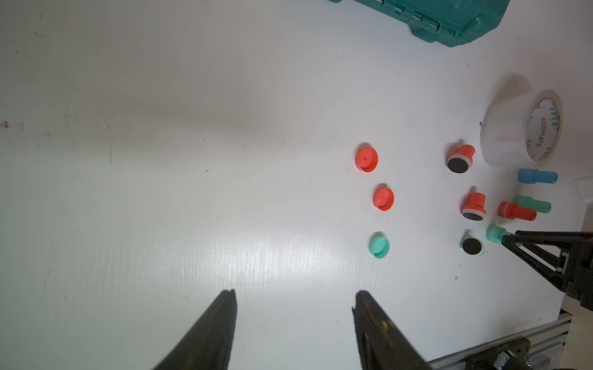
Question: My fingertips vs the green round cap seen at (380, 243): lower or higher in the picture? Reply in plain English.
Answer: The fingertips are lower in the picture.

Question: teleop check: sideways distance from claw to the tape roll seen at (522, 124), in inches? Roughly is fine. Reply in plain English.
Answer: Taken left-right from the claw, the tape roll seen at (522, 124) is located 11 in right.

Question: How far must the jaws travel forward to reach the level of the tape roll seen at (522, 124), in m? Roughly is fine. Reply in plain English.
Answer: The along-axis distance from the fingertips to the tape roll seen at (522, 124) works out to 0.21 m.

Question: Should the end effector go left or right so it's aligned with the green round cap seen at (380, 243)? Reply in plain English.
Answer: Relative to the end effector, the green round cap seen at (380, 243) falls on the right.

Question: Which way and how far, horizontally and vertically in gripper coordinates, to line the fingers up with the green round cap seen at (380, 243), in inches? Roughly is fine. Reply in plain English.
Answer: To center the green round cap seen at (380, 243) on the tool axis, the gripper moves 4 in right and 4 in down.

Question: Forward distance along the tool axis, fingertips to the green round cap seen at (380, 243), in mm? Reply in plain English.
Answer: The remaining forward travel before the fingers are even with the green round cap seen at (380, 243) is 141 mm.

